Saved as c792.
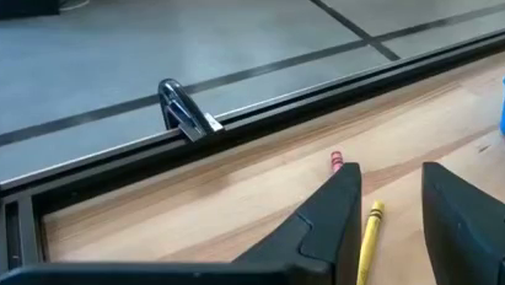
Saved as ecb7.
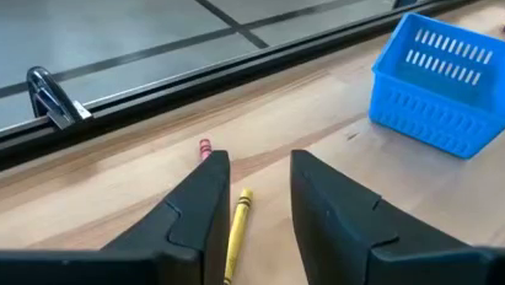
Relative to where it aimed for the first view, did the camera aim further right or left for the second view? right
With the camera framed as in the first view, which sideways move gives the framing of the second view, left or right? right
